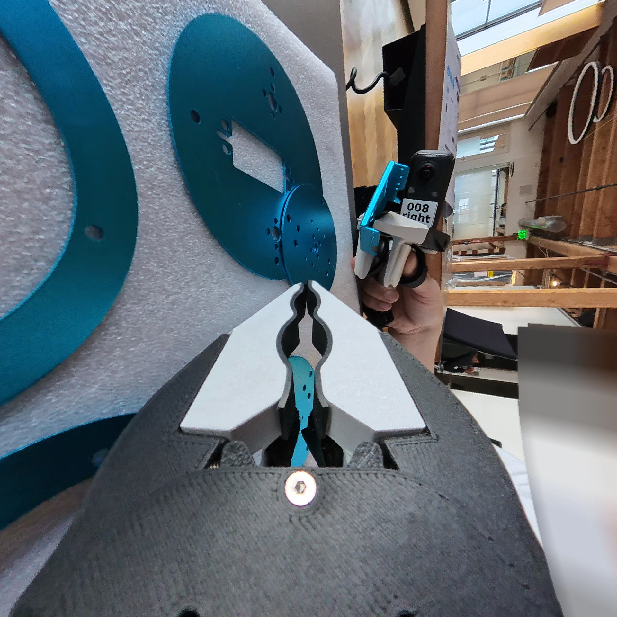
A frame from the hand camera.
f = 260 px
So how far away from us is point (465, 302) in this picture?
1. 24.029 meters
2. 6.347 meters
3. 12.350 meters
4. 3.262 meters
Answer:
4. 3.262 meters
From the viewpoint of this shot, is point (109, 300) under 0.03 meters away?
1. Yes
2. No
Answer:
2. No
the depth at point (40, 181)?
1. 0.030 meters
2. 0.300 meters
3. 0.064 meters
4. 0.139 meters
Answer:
3. 0.064 meters
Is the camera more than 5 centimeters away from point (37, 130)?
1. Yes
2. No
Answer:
1. Yes
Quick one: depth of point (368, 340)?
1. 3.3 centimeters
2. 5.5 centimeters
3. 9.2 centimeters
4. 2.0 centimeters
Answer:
3. 9.2 centimeters
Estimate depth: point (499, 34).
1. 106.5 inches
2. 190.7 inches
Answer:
2. 190.7 inches
